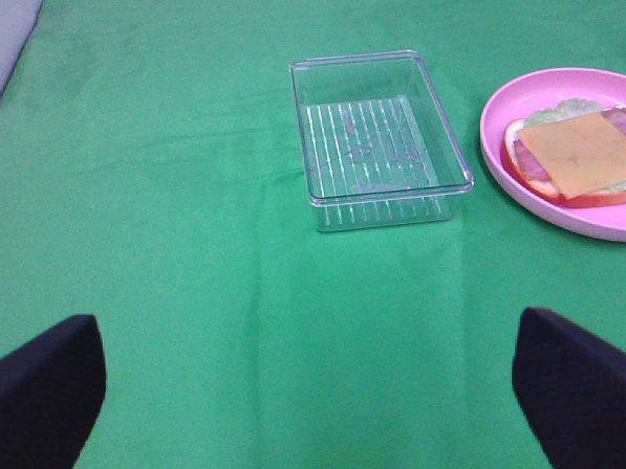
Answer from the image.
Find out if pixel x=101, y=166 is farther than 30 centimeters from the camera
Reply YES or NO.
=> YES
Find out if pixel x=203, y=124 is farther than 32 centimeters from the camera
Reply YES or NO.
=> YES
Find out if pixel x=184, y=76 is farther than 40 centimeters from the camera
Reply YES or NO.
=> YES
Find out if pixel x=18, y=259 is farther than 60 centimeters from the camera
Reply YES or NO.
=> NO
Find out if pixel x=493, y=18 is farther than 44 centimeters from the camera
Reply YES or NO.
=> YES
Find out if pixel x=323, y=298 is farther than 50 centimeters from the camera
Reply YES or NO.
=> NO
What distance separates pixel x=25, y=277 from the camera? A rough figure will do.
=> Depth: 42 centimeters.
